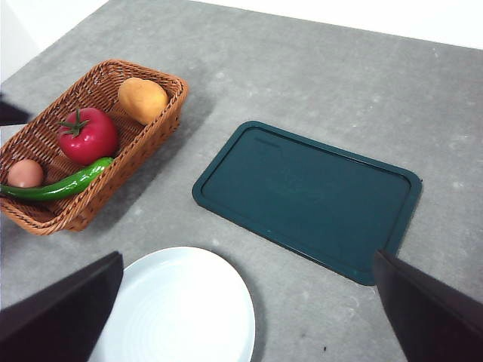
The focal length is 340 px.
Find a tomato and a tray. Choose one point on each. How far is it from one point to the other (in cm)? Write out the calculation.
Tomato: pixel (87, 135), depth: about 48.1 cm
Tray: pixel (306, 196), depth: about 44.3 cm
Difference in the image plane: about 31.2 cm
Depth difference = 48.1 - 44.3 = 3.8 cm
Total distance = sqrt(difference in the image plane^2 + depth difference^2) = sqrt(31.2^2 + 3.8^2) = 31.4 cm
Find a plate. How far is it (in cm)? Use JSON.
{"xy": [182, 309], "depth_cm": 38.1}
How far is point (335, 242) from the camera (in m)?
0.400
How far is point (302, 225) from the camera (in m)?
0.419
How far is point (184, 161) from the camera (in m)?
0.515
